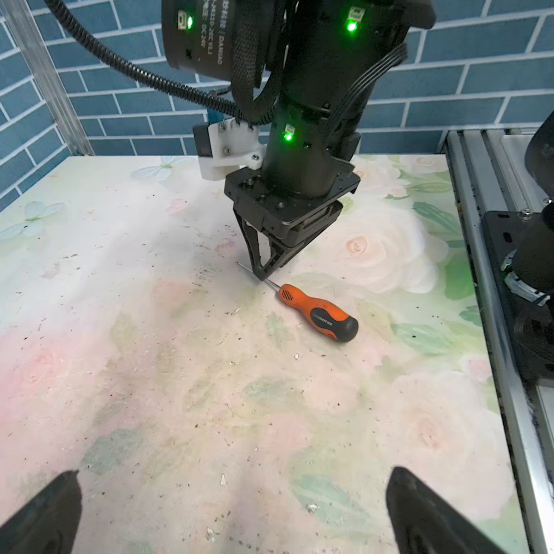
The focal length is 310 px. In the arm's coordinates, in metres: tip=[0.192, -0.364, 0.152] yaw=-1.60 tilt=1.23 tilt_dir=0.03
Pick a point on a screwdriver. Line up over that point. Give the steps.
Screwdriver: pixel (333, 322)
Spot straight below the gripper: (262, 546)
Offset right in the picture ≈ 0.072 m
Offset up in the picture ≈ 0.140 m
Picture right, in the arm's axes = (cos(yaw), sin(yaw)) = (cos(-1.60), sin(-1.60)) = (-0.029, -1.000)
Picture up, in the arm's axes = (-sin(yaw), cos(yaw)) = (1.000, -0.029)
Move = offset right × picture right + offset up × picture up = 0.072 × (-0.029, -1.000) + 0.140 × (1.000, -0.029) = (0.138, -0.076) m
Target = tip + move = (0.192, -0.364) + (0.138, -0.076) = (0.330, -0.440) m
Distance to move = √(0.138² + (-0.076)²) = 0.158 m
Lined up before the move (within 0.02 m)? 0.158 ≥ 0.02, so no
